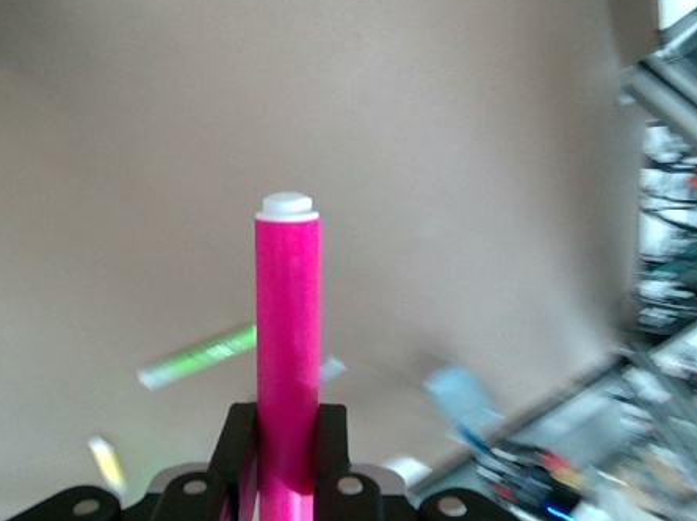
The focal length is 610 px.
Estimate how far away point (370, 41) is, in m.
0.43
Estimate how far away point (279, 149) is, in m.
0.47
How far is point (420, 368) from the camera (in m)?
1.01
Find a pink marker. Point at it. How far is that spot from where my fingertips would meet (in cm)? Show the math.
Where the fingertips would meet: at (286, 439), depth ≈ 16.4 cm
Pink marker: at (285, 219), depth ≈ 13.3 cm
Ahead = object depth - fingertip depth = 13.3 - 16.4 = -3.1 cm
Right of the fingertips ≈ 0.2 cm
Down from the fingertips ≈ -6.0 cm
Distance = √(ahead² + right² + down²) = √((-3.1)² + 0.2² + (-6.0)²) = 6.8 cm
